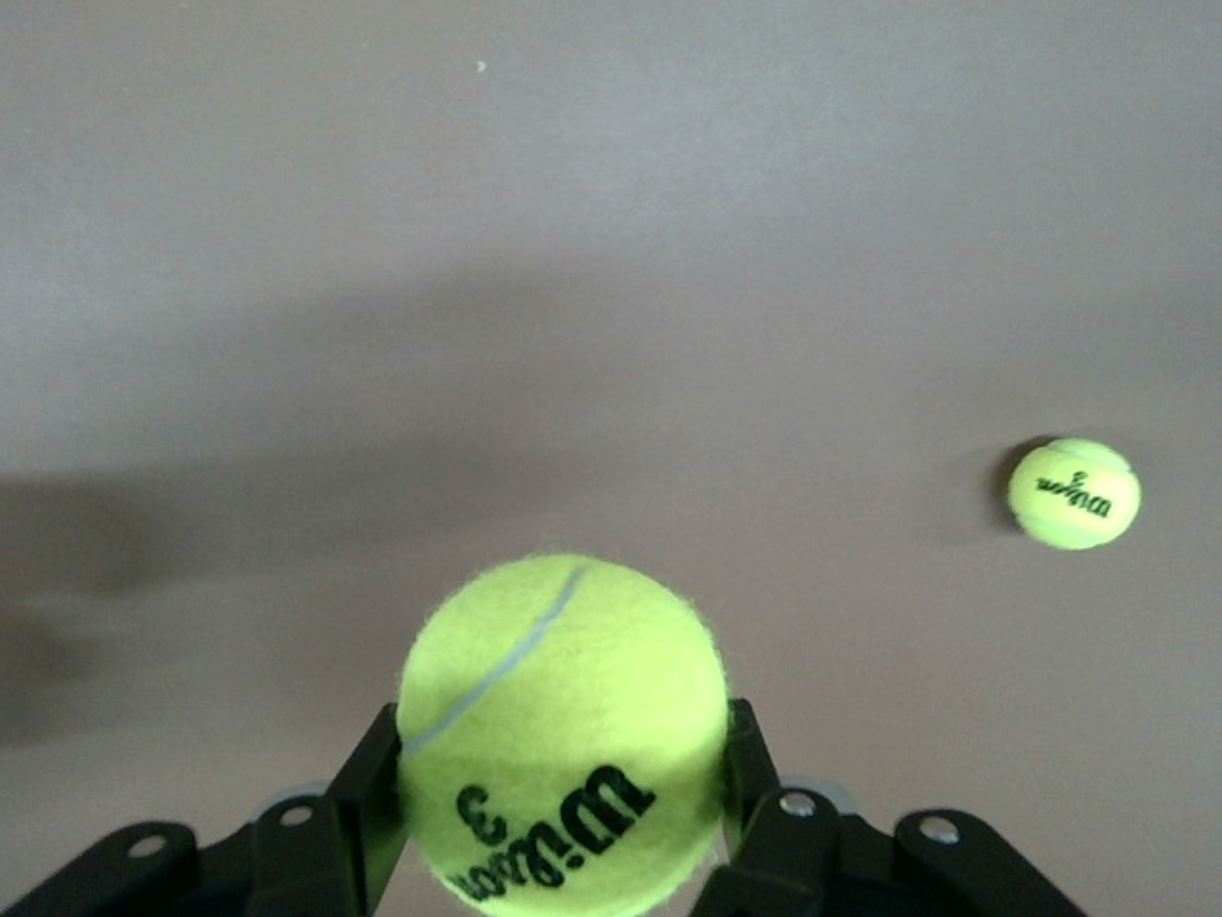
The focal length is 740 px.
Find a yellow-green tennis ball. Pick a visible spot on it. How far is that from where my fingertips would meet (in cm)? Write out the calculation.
Where the fingertips would meet: at (567, 730), depth ≈ 16.4 cm
Yellow-green tennis ball: at (566, 696), depth ≈ 11.5 cm
Ahead = object depth − fingertip depth = 11.5 − 16.4 = -4.9 cm
Right of the fingertips ≈ 0.3 cm
Down from the fingertips ≈ -2.3 cm
Straight-line distance = √(ahead² + right² + down²) = √((-4.9)² + 0.3² + (-2.3)²) = 5.4 cm
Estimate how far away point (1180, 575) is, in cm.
51.8
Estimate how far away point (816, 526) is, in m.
0.49
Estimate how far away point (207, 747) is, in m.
0.53
